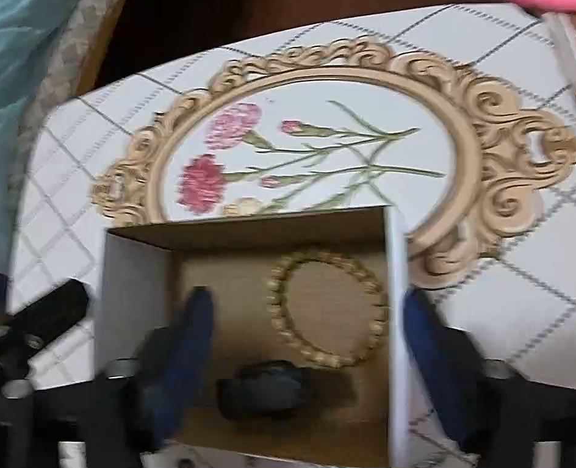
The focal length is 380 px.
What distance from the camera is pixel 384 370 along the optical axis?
0.21m

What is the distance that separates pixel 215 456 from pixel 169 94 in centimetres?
31.1

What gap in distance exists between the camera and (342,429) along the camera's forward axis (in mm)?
201

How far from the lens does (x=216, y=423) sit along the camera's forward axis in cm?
21.0

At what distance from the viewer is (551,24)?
42.3cm

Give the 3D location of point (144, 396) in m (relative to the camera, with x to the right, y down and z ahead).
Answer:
(-0.033, 0.038, 0.077)

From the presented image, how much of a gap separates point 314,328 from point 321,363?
0.02m

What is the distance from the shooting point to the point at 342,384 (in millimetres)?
218

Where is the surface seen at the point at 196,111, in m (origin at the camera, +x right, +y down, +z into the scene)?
(-0.080, -0.104, 0.306)

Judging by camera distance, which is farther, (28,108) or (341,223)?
(28,108)

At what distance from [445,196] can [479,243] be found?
0.122 ft

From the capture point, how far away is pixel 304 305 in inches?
9.30

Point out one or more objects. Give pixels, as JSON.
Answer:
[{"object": "bead bracelet", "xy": [328, 309]}]

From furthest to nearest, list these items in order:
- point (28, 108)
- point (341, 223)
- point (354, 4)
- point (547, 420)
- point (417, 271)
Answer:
point (354, 4) → point (28, 108) → point (417, 271) → point (341, 223) → point (547, 420)

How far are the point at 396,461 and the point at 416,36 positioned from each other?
0.28 metres

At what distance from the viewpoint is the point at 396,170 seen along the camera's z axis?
0.23 metres

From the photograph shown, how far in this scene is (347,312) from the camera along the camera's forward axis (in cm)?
22.5

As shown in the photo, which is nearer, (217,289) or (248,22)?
(217,289)
